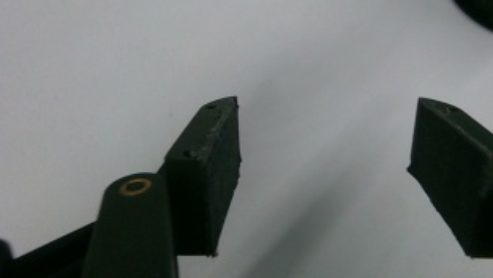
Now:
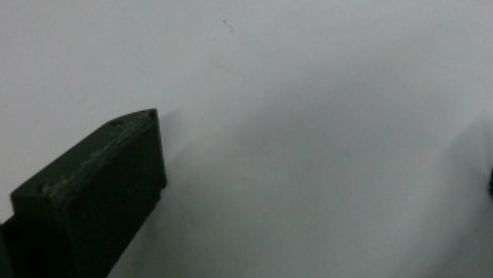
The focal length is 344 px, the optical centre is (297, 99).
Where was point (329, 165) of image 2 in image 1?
[260, 262]
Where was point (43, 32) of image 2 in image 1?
[21, 160]
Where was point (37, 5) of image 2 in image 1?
[11, 133]
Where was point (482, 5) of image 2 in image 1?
[381, 110]
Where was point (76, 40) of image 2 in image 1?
[51, 166]
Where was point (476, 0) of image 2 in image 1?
[377, 106]
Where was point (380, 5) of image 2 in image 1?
[300, 116]
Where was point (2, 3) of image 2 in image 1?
out of view
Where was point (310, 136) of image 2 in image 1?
[246, 239]
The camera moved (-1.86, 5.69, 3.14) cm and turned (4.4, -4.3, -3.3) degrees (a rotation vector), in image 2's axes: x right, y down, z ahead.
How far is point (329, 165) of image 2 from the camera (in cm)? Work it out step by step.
In image 1: (260, 262)
Lens distortion: small
Without the rotation = (260, 262) rotated by (-4.4, 4.3, 3.3) degrees = (275, 293)
Shift in y = 293 - 165 = 128 px
Pixels from centre = 293 - 99 = 194 px
Depth = (focal length · move down - pixels from centre · move ahead) / shift = (344 · 5.69 - 194 · 3.14) / 128 = (1957.36 - 609.16) / 128 = 1348.2 / 128 = 10.5 cm
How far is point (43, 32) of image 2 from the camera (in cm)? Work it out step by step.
In image 1: (21, 160)
Lens distortion: small
Without the rotation = (21, 160) rotated by (-4.4, 4.3, 3.3) degrees = (54, 169)
Shift in y = 169 - 32 = 137 px
Pixels from centre = 169 - 99 = 70 px
Depth = (focal length · move down - pixels from centre · move ahead) / shift = (344 · 5.69 - 70 · 3.14) / 137 = (1957.36 - 219.8) / 137 = 1737.56 / 137 = 12.7 cm
